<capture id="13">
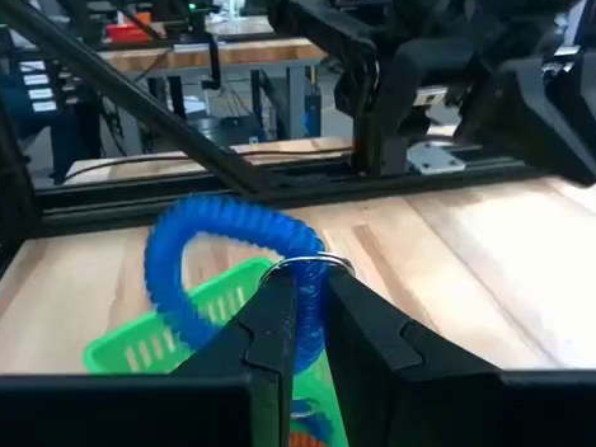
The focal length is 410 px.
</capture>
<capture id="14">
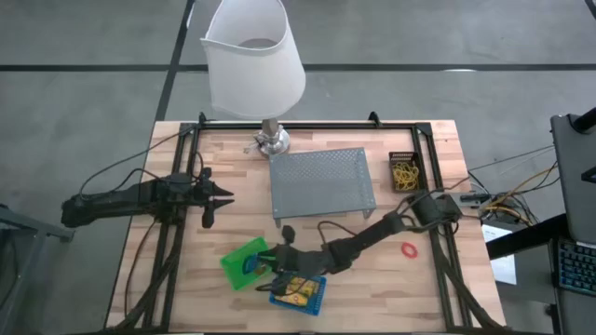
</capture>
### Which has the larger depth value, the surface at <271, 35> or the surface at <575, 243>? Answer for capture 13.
surface at <271, 35>

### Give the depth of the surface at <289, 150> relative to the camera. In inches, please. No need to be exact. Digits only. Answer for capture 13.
21

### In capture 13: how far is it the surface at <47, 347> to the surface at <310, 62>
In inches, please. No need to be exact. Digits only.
50

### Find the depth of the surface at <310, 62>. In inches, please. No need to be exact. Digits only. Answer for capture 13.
54

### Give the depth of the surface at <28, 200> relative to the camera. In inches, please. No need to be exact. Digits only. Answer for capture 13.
14

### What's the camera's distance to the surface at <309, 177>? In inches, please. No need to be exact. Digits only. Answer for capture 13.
18

